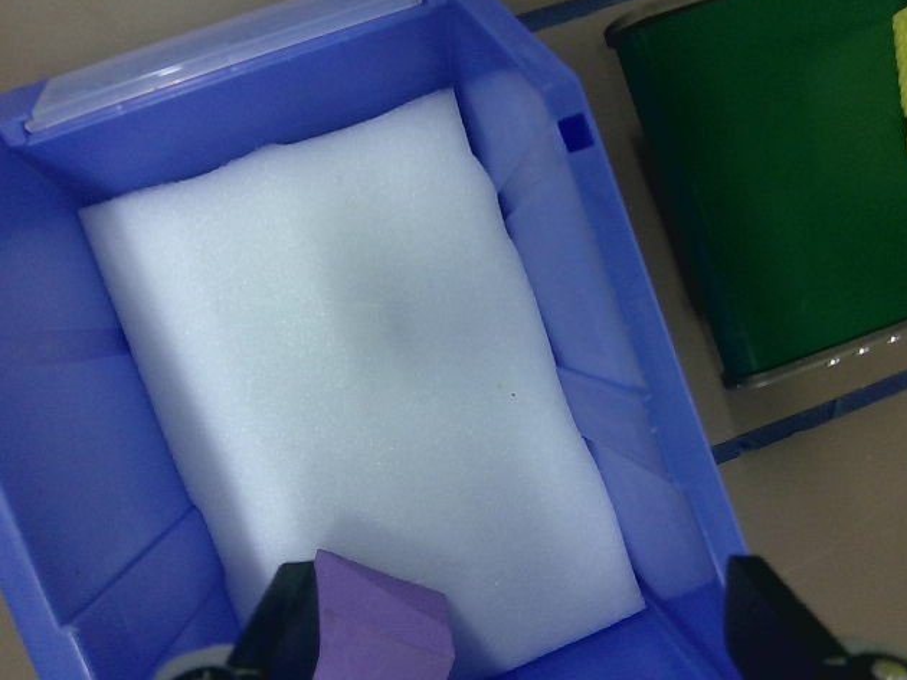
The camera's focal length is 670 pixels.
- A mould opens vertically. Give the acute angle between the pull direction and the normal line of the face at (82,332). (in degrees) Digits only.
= 87
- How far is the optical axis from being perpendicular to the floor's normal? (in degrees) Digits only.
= 86
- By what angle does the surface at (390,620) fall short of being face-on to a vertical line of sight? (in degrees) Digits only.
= 88
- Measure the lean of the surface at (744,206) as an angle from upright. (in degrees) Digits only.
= 86
